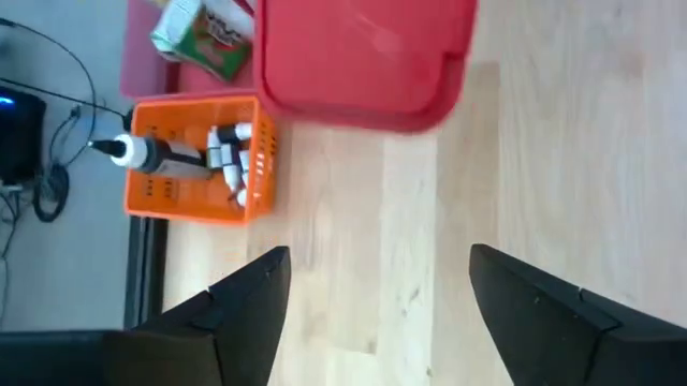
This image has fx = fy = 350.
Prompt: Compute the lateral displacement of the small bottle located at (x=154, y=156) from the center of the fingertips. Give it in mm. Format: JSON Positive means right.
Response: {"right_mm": -181}

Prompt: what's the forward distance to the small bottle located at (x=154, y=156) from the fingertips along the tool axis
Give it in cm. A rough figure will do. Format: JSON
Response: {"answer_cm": 20}

